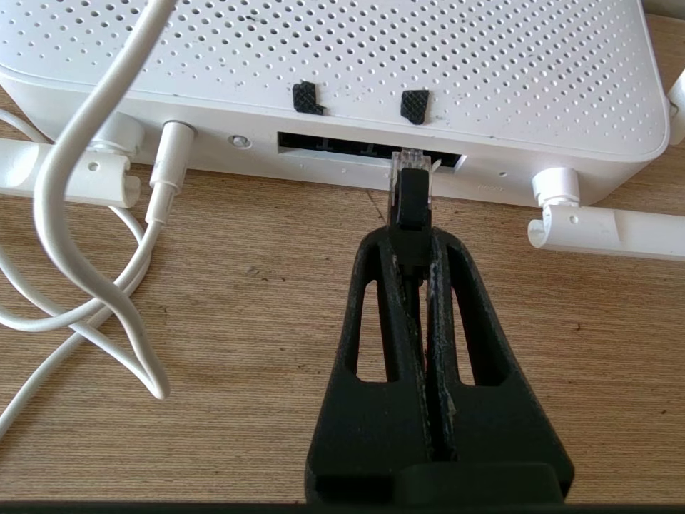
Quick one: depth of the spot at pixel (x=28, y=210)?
Looks like 14.9 cm.

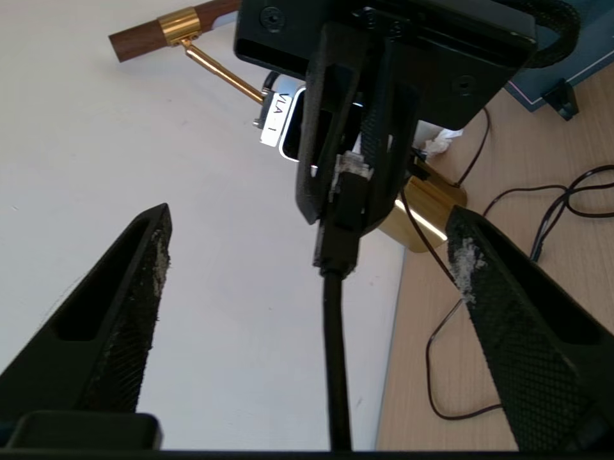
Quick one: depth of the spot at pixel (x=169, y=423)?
Looks like 38.8 cm.

